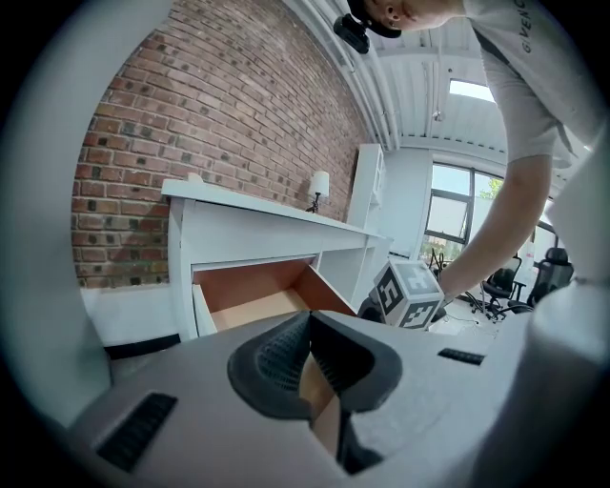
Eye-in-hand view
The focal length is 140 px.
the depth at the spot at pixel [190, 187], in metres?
About 0.090 m from the camera.
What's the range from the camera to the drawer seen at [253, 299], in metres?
0.310 m from the camera.
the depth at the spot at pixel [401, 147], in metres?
I'd estimate 2.310 m.
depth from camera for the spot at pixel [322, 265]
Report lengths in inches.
I'd estimate 38.0 in.
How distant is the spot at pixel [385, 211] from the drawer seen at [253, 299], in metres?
I get 2.866 m.
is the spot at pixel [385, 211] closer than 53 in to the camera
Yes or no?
No.
